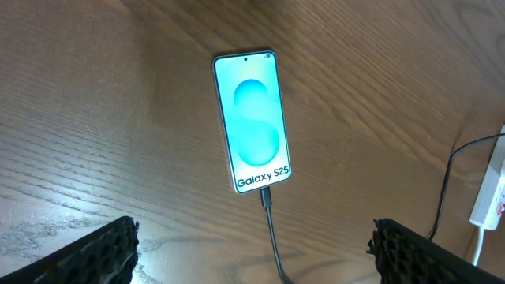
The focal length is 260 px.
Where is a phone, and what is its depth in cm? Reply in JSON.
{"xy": [246, 78], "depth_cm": 26.4}
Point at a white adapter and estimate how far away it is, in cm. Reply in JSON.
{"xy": [490, 202], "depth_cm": 47.7}
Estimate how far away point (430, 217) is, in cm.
44.2
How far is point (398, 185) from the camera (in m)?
0.395
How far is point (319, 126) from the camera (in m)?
0.320
